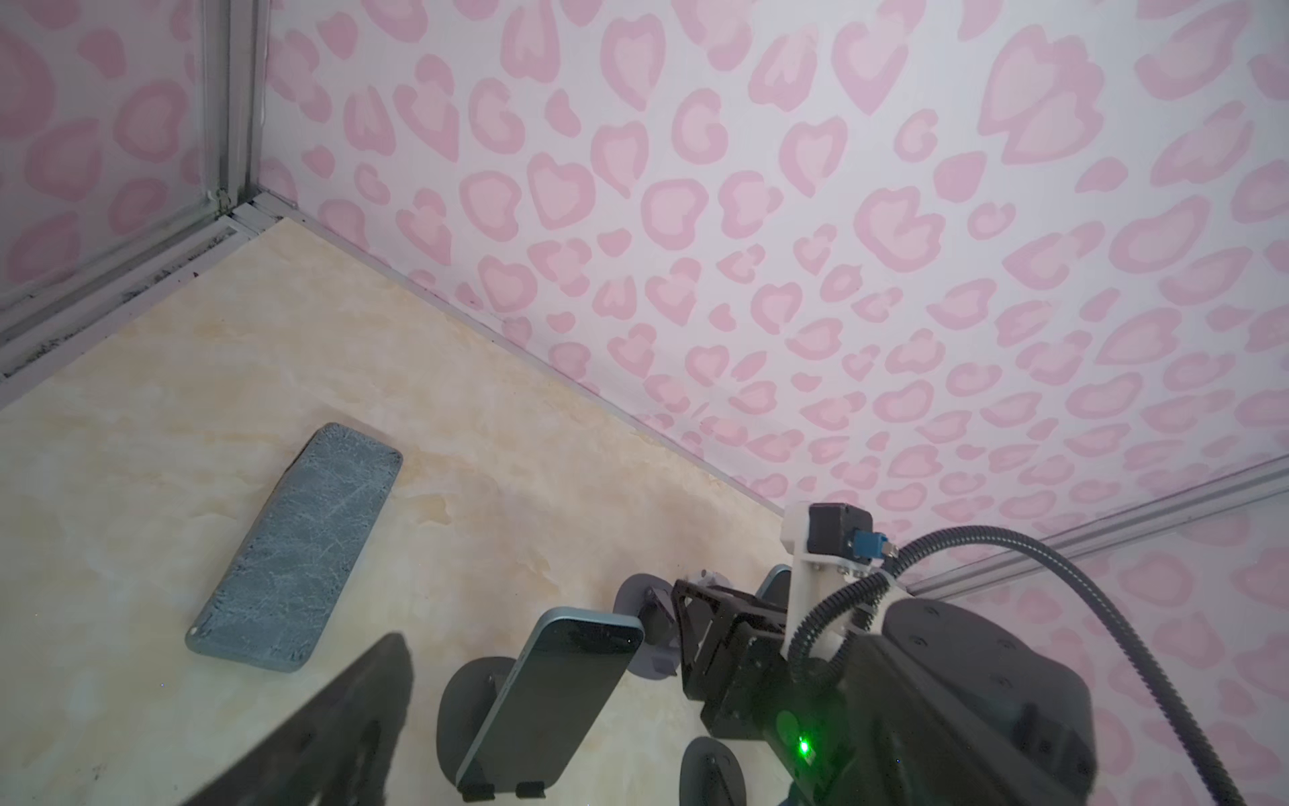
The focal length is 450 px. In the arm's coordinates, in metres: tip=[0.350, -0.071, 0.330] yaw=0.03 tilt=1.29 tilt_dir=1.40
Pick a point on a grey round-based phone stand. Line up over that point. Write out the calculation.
Grey round-based phone stand: at (476, 684)
Spot straight below the gripper: (336, 788)
Error right in the picture ≈ 0.075 m
Error up in the picture ≈ 0.065 m
Picture right, in the arm's axes = (cos(yaw), sin(yaw)) = (cos(0.03), sin(0.03)) = (1.000, 0.030)
Picture up, in the arm's axes = (-sin(yaw), cos(yaw)) = (-0.030, 1.000)
Move = error right × picture right + error up × picture up = 0.075 × (1.000, 0.030) + 0.065 × (-0.030, 1.000) = (0.073, 0.067) m
Goal = tip + move = (0.350, -0.071) + (0.073, 0.067) = (0.423, -0.004) m
Distance to move = √(0.073² + 0.067²) = 0.099 m
Lined up before the move (within 0.02 m)? 0.099 ≥ 0.02, so no
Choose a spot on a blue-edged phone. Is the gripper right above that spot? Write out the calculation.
Blue-edged phone: at (561, 681)
Spot straight below the gripper: (336, 788)
Error right in the picture ≈ 0.083 m
Error up in the picture ≈ 0.044 m
Picture right, in the arm's axes = (cos(yaw), sin(yaw)) = (cos(0.03), sin(0.03)) = (1.000, 0.030)
Picture up, in the arm's axes = (-sin(yaw), cos(yaw)) = (-0.030, 1.000)
Move = error right × picture right + error up × picture up = 0.083 × (1.000, 0.030) + 0.044 × (-0.030, 1.000) = (0.082, 0.046) m
Goal = tip + move = (0.350, -0.071) + (0.082, 0.046) = (0.432, -0.025) m
Distance to move = √(0.082² + 0.046²) = 0.094 m
Lined up (within 0.02 m)? 0.094 ≥ 0.02, so no
